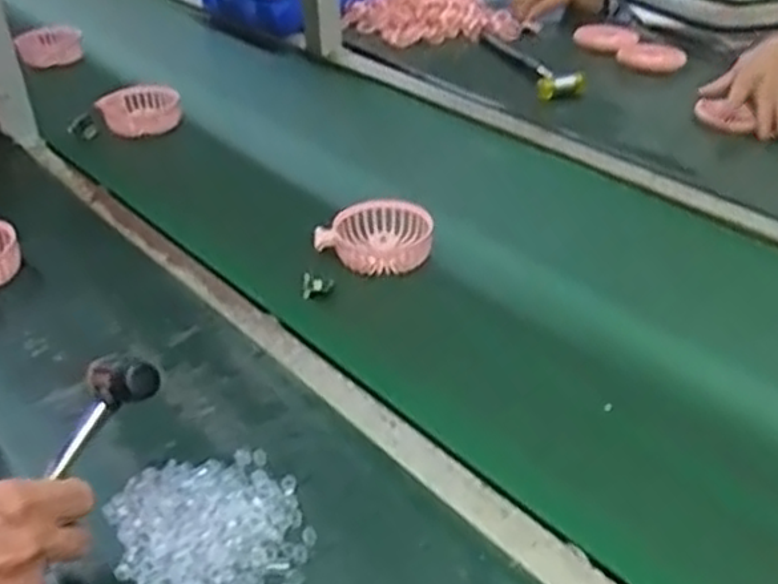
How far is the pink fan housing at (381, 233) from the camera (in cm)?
78.6
